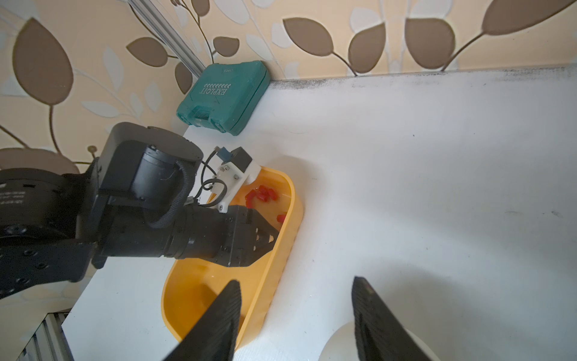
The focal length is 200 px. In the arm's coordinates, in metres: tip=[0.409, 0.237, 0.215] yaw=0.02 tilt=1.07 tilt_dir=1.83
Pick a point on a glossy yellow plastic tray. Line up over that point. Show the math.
Glossy yellow plastic tray: at (197, 279)
Where the gripper would land: (359, 304)
Offset right in the image ≈ -0.258 m
Offset up in the image ≈ 0.035 m
Image right, in the arm's axes = (cos(yaw), sin(yaw)) = (cos(0.02), sin(0.02)) = (1.000, 0.020)
Image up, in the arm's axes = (-sin(yaw), cos(yaw)) = (-0.020, 1.000)
Move = offset right × image right + offset up × image up = -0.258 × (1.000, 0.020) + 0.035 × (-0.020, 1.000) = (-0.259, 0.030) m
Goal = tip + move = (0.409, 0.237) + (-0.259, 0.030) = (0.150, 0.267) m
Distance to move = √((-0.259)² + 0.030²) = 0.261 m
Lined up before moving (within 0.02 m)? 0.261 ≥ 0.02, so no
